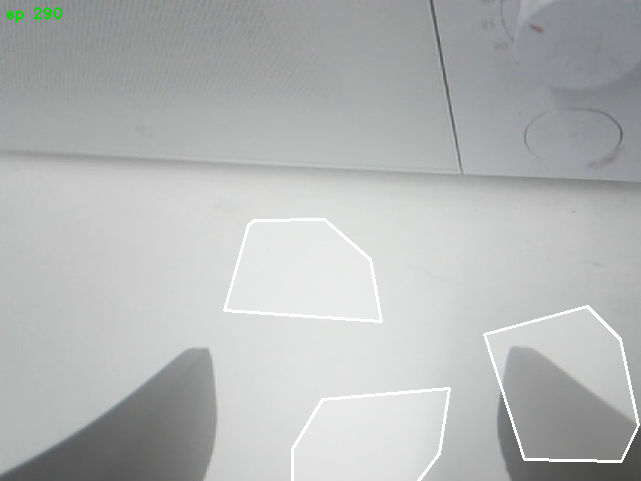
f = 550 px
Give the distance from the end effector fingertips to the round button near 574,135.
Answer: Distance is 5.9 in.
